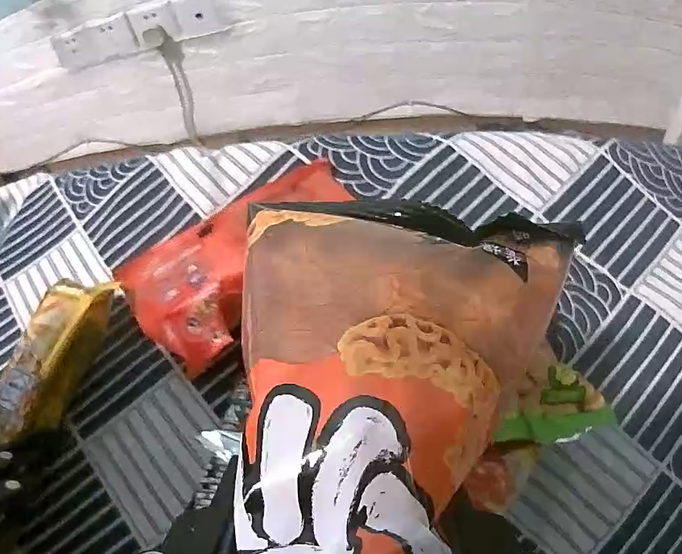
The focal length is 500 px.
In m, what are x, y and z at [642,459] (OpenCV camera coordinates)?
(0.153, 0.087, 0.206)

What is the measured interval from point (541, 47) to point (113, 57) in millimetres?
741

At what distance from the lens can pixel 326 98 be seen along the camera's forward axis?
2.825 feet

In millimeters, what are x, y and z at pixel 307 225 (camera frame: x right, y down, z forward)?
(-9, -14, 133)

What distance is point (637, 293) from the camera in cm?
25.5

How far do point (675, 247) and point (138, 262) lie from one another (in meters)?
0.34

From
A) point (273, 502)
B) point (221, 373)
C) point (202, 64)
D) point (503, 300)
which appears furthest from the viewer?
point (202, 64)

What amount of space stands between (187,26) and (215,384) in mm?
709

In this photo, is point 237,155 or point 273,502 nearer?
point 273,502

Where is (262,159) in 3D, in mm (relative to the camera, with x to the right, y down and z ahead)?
(-52, -80, 330)

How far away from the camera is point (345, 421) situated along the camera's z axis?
93 millimetres

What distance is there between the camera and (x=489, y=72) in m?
0.77

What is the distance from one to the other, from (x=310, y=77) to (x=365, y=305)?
0.80 meters

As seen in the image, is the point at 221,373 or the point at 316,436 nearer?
the point at 316,436

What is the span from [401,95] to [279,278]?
31.32 inches

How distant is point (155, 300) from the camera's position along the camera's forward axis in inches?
10.45

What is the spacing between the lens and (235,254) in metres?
0.26

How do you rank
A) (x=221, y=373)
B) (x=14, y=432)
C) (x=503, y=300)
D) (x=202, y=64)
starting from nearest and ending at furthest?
(x=503, y=300) → (x=14, y=432) → (x=221, y=373) → (x=202, y=64)

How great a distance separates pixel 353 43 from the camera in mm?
764

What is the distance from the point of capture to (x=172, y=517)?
22.3 cm

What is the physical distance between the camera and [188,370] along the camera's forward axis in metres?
0.25

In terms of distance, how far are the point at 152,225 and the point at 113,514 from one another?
0.620 feet

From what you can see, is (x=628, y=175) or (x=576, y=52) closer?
(x=628, y=175)
